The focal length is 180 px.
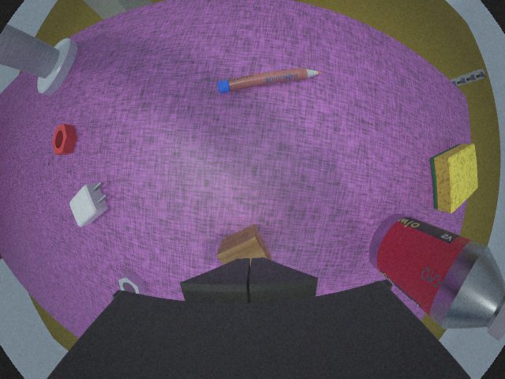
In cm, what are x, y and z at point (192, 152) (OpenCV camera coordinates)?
(-4.7, -2.9, 13.9)

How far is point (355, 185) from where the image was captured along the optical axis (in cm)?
14.3

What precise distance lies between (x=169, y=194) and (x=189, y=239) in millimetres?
42

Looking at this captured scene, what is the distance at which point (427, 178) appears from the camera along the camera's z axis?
0.143 m

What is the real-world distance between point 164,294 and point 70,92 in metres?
0.274

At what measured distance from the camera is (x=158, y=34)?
12.3 cm

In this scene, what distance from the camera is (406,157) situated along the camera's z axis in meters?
0.140

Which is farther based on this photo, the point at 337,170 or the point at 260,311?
the point at 337,170

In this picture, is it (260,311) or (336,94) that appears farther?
(336,94)

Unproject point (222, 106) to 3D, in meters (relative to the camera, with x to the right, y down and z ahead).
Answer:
(-0.024, -0.066, 0.135)

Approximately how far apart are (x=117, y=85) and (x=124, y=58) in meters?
0.032

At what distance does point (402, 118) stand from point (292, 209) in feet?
0.494

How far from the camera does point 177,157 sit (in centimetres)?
13.9

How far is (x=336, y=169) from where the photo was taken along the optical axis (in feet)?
0.463

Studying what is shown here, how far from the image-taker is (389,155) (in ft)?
0.459

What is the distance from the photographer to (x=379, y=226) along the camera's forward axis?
147 mm
